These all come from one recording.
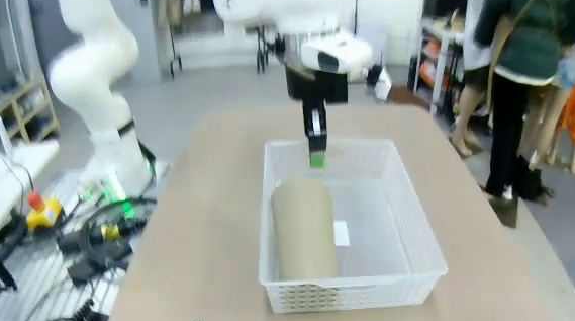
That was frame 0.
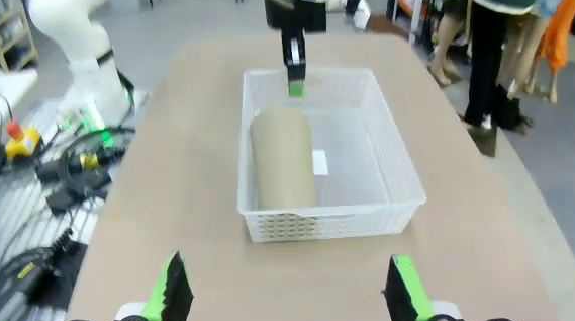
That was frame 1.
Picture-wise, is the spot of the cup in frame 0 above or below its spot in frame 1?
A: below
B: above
A: below
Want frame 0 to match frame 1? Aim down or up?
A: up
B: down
B: down
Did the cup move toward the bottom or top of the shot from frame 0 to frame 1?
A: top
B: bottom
A: top
